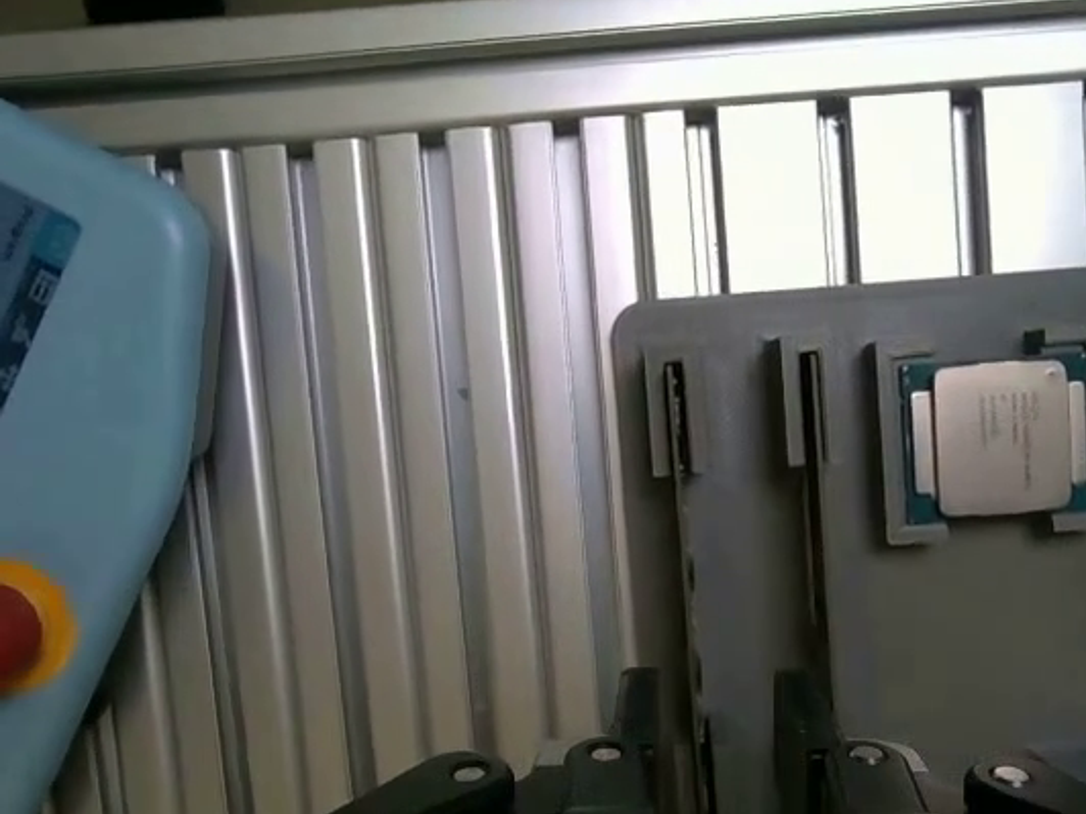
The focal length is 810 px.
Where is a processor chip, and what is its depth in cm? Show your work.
Pixel: (1005, 425)
Opposite edges: (1004, 361), (1010, 512)
Size in pixels = sqrt((1010 - 1004)^2 + (512 - 361)^2) = 151 px
Real size: about 4.2 cm
Distance = focal length * real size / size in pixels = 810 * 4.2 / 151 = 22.5 cm
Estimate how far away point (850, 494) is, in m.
0.238
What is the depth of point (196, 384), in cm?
21.8
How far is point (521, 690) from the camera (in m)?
0.251
